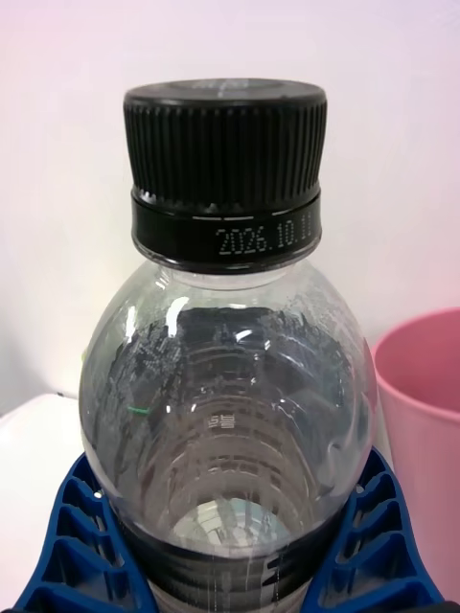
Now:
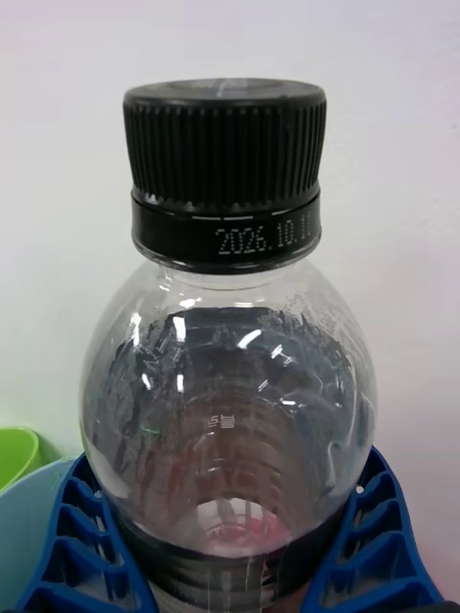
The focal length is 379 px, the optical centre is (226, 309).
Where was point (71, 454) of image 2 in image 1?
hidden
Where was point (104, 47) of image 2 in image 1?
out of view
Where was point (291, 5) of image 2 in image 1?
out of view
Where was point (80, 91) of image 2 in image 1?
out of view
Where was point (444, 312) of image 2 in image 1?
out of view
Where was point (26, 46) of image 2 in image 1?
out of view
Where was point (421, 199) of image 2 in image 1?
out of view
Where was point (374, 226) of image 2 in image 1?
out of view
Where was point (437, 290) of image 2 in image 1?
out of view
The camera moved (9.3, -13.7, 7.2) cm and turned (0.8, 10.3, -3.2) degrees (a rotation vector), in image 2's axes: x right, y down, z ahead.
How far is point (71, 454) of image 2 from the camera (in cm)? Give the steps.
In image 1: hidden, so can't triangulate
Estimated depth: about 43.2 cm
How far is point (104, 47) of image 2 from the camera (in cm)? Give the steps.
In image 1: out of view, so can't triangulate
Estimated depth: about 25.4 cm
